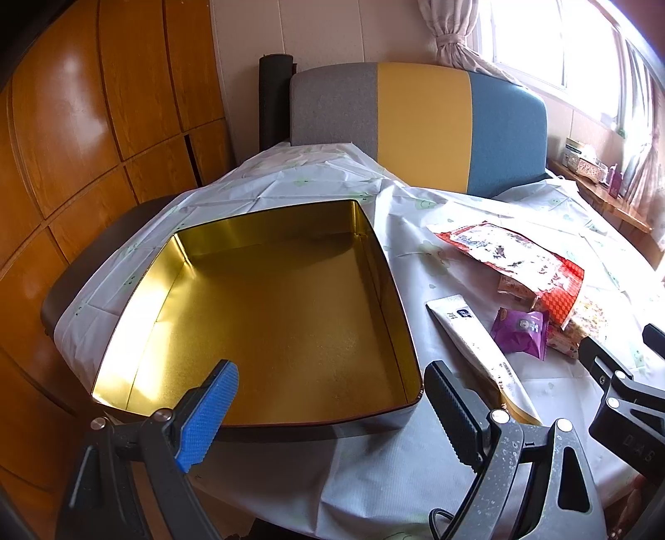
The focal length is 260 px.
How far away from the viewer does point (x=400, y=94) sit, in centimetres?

74.1 centimetres

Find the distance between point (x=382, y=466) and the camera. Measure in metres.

0.149 metres

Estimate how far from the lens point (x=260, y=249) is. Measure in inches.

13.8 inches

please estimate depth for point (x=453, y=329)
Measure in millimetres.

215 millimetres

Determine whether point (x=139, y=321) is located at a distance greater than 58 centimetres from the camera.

No

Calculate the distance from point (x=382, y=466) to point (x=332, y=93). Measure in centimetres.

113.4 centimetres

